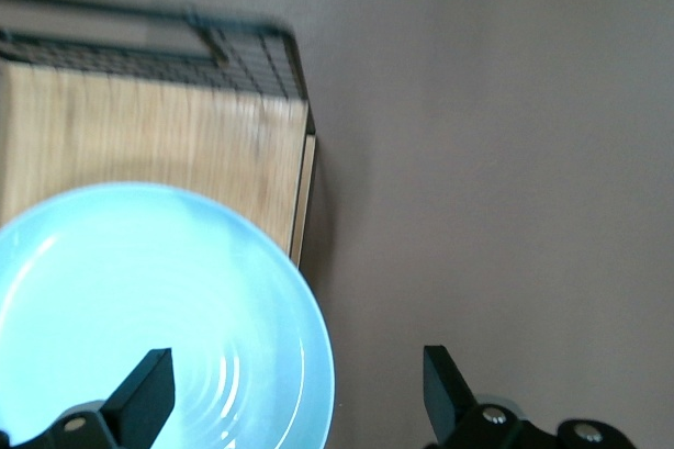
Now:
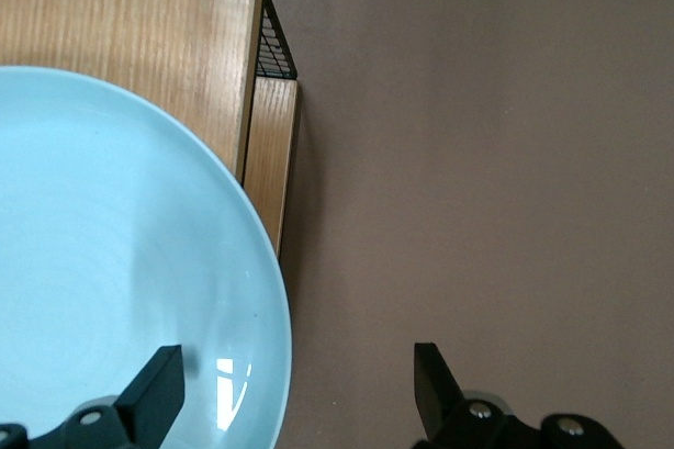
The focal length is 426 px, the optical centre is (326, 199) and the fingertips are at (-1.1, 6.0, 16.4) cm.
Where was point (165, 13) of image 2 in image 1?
[235, 130]
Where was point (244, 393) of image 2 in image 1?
[294, 416]
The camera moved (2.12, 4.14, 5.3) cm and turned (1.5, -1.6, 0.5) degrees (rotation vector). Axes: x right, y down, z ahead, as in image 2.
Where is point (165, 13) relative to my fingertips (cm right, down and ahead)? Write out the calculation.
Match in image 1: (235, 130)
Lens distortion: small
With the camera's turn undone = (235, 130) rotated by (-1.5, 1.6, -0.5) degrees = (247, 142)
Disparity in y = 142 - 13 = 129 px
Pixels from centre = 142 - 199 = -57 px
Depth = (focal length * move down - pixels from centre * move ahead) / disparity = (426 * 4.14 - (-57) * 5.3) / 129 = (1763.64 - (-302.1)) / 129 = 2065.74 / 129 = 16.0 cm
Right of the camera = (x - centre x) * depth / focal length = (165 - 326) * 16.0 / 426 = -6.0 cm
Down from the camera = (y - centre y) * depth / focal length = (13 - 199) * 16.0 / 426 = -7.0 cm
From the fingertips = (right, down, depth) - fingertips = (-6.0, -7.0, 16.0) - (-1.1, 6.0, 16.4) = (-4.9, -13.0, -0.4) cm
Is that point where the fingertips would close? no
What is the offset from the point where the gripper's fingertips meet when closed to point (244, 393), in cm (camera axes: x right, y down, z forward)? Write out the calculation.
Match in image 1: (294, 416)
Lens distortion: small
With the camera's turn undone = (294, 416) rotated by (-1.5, 1.6, -0.5) degrees = (308, 430)
Disparity in x = 308 - 244 = 64 px
Pixels from centre = 308 - 326 = -18 px
Depth = (focal length * move right - pixels from centre * move ahead) / disparity = (426 * 2.12 - (-18) * 5.3) / 64 = (903.12 - (-95.4)) / 64 = 998.52 / 64 = 15.6 cm
Right of the camera = (x - centre x) * depth / focal length = (244 - 326) * 15.6 / 426 = -3.0 cm
Down from the camera = (y - centre y) * depth / focal length = (393 - 199) * 15.6 / 426 = 7.1 cm
From the fingertips = (right, down, depth) - fingertips = (-3.0, 7.1, 15.6) - (-1.1, 6.0, 16.4) = (-1.9, 1.1, -0.8) cm
Is that point where the fingertips would close? maybe
